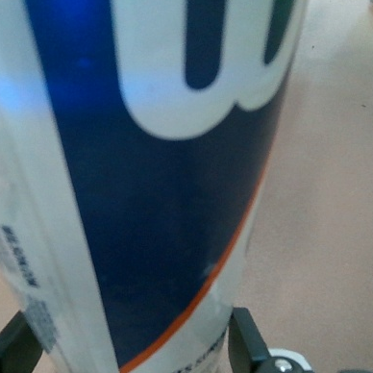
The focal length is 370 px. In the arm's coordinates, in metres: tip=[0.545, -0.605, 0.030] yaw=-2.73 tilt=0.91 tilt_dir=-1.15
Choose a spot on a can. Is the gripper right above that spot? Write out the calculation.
Can: at (138, 200)
Where the gripper would land: (140, 363)
Offset right in the image ≈ 0.009 m
Offset up in the image ≈ -0.034 m (as if seen from straight overhead; perspective puts the point's pixel above the landing spot)
Image right, in the arm's axes = (cos(yaw), sin(yaw)) = (cos(-2.73), sin(-2.73)) = (-0.916, -0.400)
Image up, in the arm's axes = (-sin(yaw), cos(yaw)) = (0.400, -0.916)
Move = offset right · image right + offset up · image up = 0.009 · (-0.916, -0.400) + (-0.034) · (0.400, -0.916) = (-0.022, 0.028) m
Target = tip + move = (0.545, -0.605) + (-0.022, 0.028) = (0.523, -0.577) m
Distance to move = √((-0.022)² + 0.028²) = 0.036 m
Lined up (within 0.02 m)? 0.036 ≥ 0.02, so no
